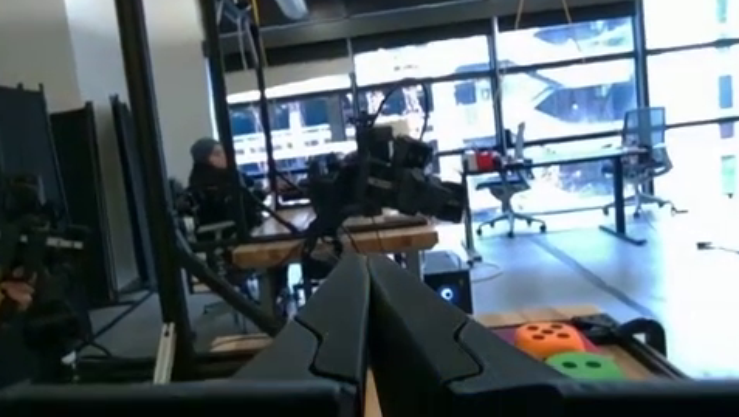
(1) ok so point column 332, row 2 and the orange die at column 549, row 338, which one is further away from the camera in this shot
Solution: Looks like point column 332, row 2.
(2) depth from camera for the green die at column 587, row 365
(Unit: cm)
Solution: That's 63.2 centimetres.
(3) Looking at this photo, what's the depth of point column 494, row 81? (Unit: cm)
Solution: About 498.8 centimetres from the camera.
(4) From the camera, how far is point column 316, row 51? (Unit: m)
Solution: Roughly 4.968 metres from the viewpoint.
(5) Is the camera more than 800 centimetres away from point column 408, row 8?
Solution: No.
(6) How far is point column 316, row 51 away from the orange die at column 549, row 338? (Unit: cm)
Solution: Close to 466.6 centimetres.
